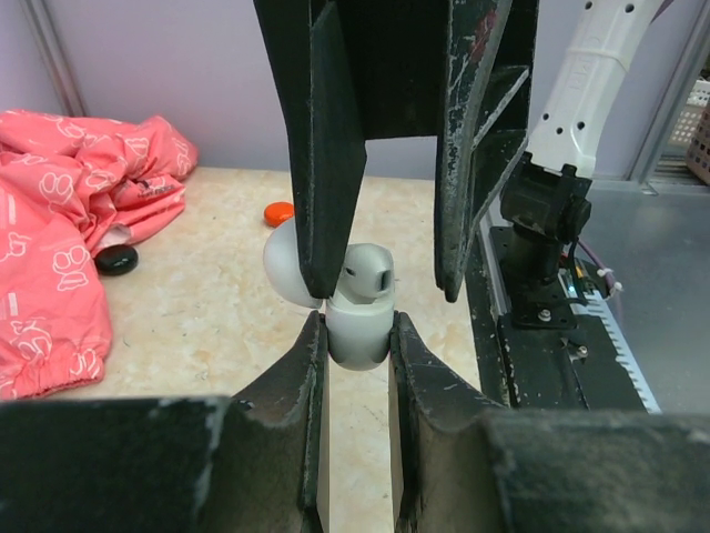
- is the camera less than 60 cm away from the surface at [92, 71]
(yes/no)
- no
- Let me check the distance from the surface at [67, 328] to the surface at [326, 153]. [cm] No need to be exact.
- 41 cm
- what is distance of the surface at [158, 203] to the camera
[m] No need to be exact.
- 0.62 m
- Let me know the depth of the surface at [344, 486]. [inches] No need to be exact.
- 13 in
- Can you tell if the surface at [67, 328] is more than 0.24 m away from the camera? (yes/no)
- yes
